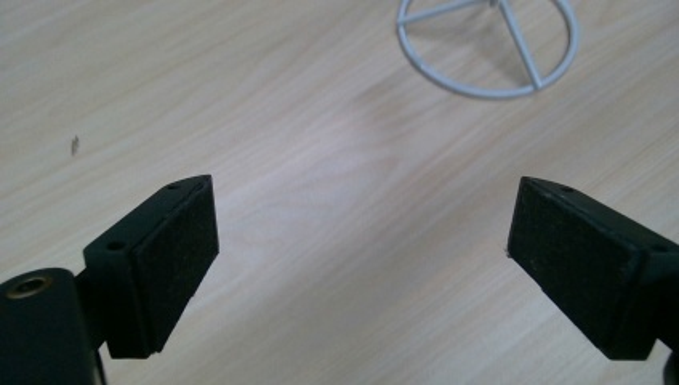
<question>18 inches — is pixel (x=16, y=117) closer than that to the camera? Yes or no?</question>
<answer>yes</answer>
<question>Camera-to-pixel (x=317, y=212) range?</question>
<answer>roughly 9.0 inches</answer>
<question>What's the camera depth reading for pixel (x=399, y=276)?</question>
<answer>roughly 8.4 inches</answer>
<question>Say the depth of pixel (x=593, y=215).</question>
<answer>roughly 3.0 inches</answer>
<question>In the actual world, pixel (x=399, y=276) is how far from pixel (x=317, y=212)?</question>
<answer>roughly 2.6 inches</answer>
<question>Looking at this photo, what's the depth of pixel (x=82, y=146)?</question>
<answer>roughly 10.1 inches</answer>
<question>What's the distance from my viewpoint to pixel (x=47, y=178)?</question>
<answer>roughly 9.7 inches</answer>
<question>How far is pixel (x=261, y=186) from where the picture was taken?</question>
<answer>roughly 9.4 inches</answer>
